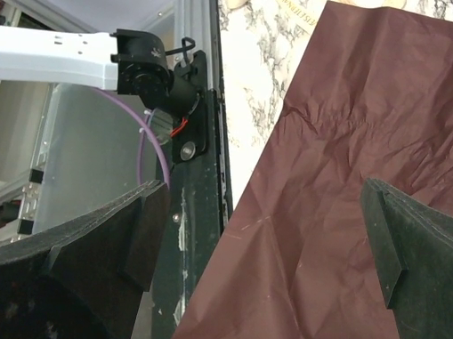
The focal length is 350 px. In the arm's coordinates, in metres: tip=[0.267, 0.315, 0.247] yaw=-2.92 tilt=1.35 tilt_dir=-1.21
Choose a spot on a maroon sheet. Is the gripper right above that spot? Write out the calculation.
Maroon sheet: at (438, 108)
Going straight down, the gripper lands at: (397, 252)
Gap right in the image ≈ 0.063 m
Gap up in the image ≈ 0.133 m
Image right, in the arm's axes = (cos(yaw), sin(yaw)) = (cos(-2.92), sin(-2.92)) = (-0.976, -0.220)
Image up, in the arm's axes = (-sin(yaw), cos(yaw)) = (0.220, -0.976)
Move = gap right · image right + gap up · image up = 0.063 · (-0.976, -0.220) + 0.133 · (0.220, -0.976) = (-0.032, -0.144) m
Goal = tip + move = (0.267, 0.315) + (-0.032, -0.144) = (0.235, 0.171) m
Distance to move = √((-0.032)² + (-0.144)²) = 0.148 m
Lined up (within 0.02 m)? 0.148 ≥ 0.02, so no
